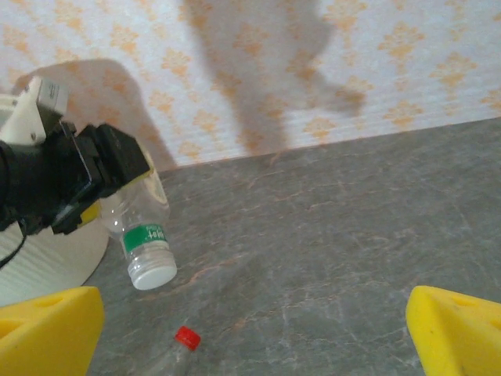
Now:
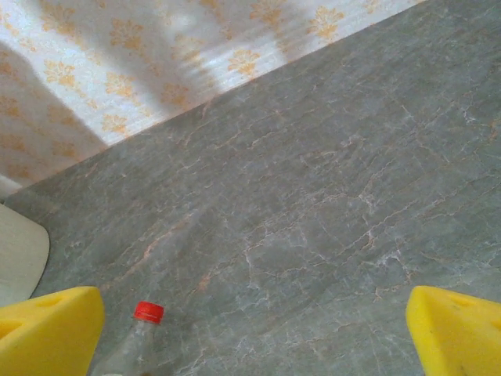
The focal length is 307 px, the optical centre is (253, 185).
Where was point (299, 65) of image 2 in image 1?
[369, 144]
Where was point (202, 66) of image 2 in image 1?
[281, 123]
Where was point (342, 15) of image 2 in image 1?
[421, 111]
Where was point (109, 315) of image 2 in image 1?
[148, 325]
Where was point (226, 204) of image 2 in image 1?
[275, 257]
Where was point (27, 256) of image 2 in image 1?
[90, 248]
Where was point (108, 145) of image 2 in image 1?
[178, 165]
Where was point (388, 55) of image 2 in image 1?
[458, 160]
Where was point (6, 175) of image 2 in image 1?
hidden
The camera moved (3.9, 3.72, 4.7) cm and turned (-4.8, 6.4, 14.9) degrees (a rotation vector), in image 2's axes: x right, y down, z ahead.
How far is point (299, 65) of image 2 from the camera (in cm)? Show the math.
In image 1: (369, 144)
Lens distortion: small
Without the rotation = (369, 144) rotated by (4.8, -6.4, -14.9) degrees = (316, 96)
Shift in y = 96 − 65 = 31 px
Pixels from centre = 96 − 185 = -89 px
Depth = (focal length × move down − pixels from centre × move ahead) / shift = (307 × 3.72 − (-89) × 4.7) / 31 = (1142.04 − (-418.3)) / 31 = 1560.34 / 31 = 50.3 cm
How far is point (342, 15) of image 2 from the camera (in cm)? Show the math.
In image 1: (421, 111)
Lens distortion: small
Without the rotation = (421, 111) rotated by (4.8, -6.4, -14.9) degrees = (356, 52)
Shift in y = 52 − 15 = 37 px
Pixels from centre = 52 − 185 = -133 px
Depth = (focal length × move down − pixels from centre × move ahead) / shift = (307 × 3.72 − (-133) × 4.7) / 37 = (1142.04 − (-625.1)) / 37 = 1767.14 / 37 = 47.8 cm
